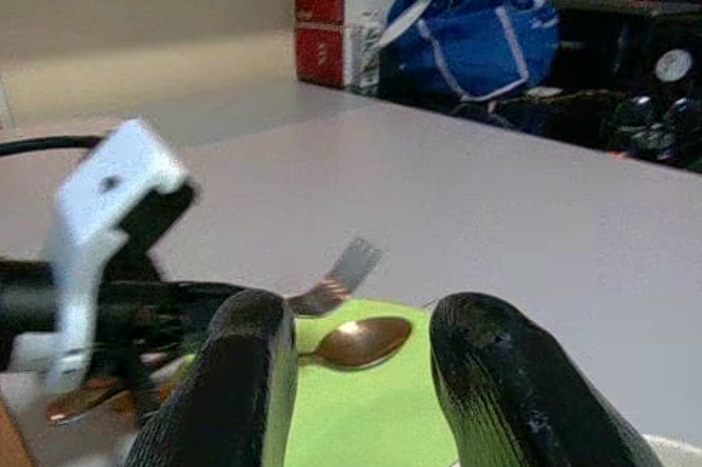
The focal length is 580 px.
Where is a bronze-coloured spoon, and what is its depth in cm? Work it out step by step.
Position in the image: (356, 343)
Endpoints: (313, 353), (410, 334)
Apparent span = √((410 − 313)² + (353 − 334)²) = 99 px
Physical span ≈ 6.3 cm
Distance from the camera = focal length × physical span / apparent span = 580 × 6.3 / 99 = 36.9 cm
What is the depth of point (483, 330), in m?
0.081
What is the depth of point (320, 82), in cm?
112.1
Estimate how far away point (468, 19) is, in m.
0.944
